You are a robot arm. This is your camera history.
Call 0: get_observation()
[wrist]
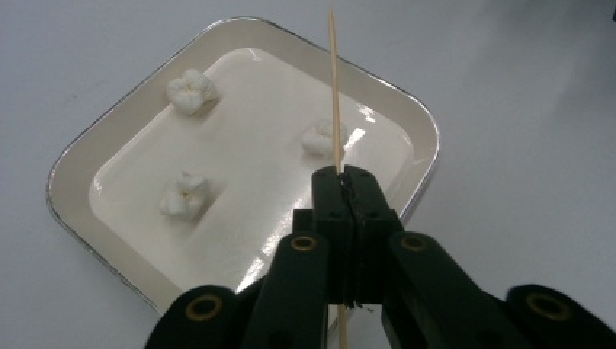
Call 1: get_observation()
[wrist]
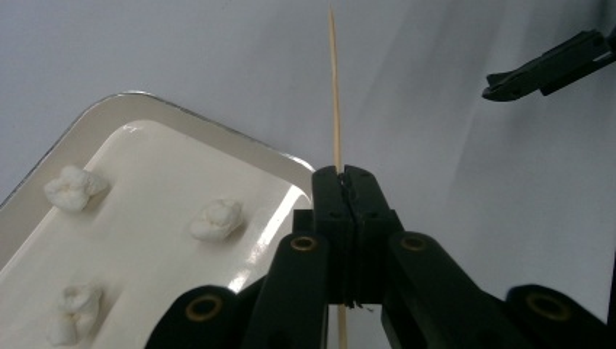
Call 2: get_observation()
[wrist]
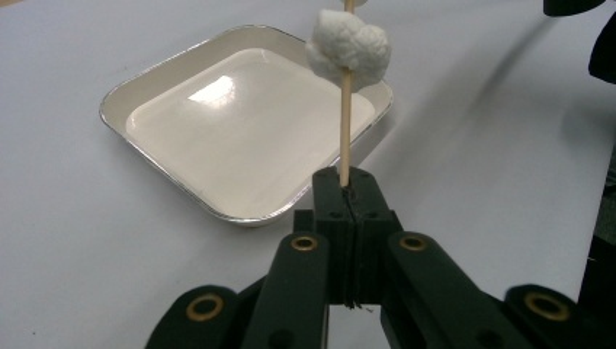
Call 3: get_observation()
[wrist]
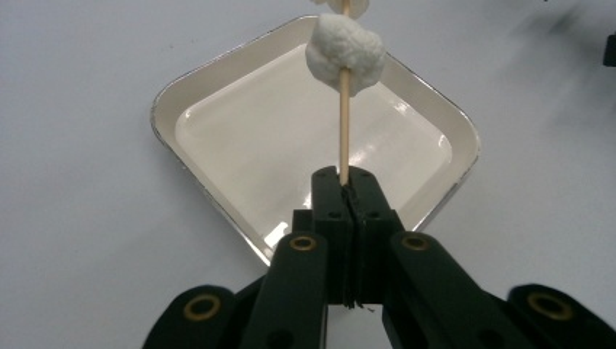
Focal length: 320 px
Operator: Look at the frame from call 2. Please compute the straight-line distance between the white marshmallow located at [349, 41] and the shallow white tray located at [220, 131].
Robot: About 13.1 centimeters.
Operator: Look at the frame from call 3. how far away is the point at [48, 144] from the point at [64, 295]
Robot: It comes to 8.4 centimeters.
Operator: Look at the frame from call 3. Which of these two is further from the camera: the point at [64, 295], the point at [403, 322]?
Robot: It's the point at [64, 295].
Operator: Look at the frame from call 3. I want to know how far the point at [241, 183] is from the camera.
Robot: 17.2 centimeters, roughly.
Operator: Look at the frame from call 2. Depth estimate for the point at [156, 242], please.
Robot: Roughly 16.1 centimeters from the viewpoint.
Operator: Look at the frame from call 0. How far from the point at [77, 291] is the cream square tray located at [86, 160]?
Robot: Looks like 6.3 centimeters.
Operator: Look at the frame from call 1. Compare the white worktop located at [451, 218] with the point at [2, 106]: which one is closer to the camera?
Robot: I'd say the white worktop located at [451, 218].
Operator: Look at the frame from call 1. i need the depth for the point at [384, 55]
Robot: 20.3 centimeters from the camera.
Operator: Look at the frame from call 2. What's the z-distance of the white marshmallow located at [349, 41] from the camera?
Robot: Depth: 10.0 centimeters.
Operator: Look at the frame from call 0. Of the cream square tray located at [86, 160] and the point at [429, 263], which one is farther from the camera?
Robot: The cream square tray located at [86, 160], by depth.
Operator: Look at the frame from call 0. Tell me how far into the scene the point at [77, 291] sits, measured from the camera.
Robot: Somewhere near 14.3 centimeters.
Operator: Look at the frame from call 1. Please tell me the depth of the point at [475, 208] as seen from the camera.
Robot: Roughly 16.5 centimeters.
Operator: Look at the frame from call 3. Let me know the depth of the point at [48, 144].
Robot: Looks like 17.0 centimeters.
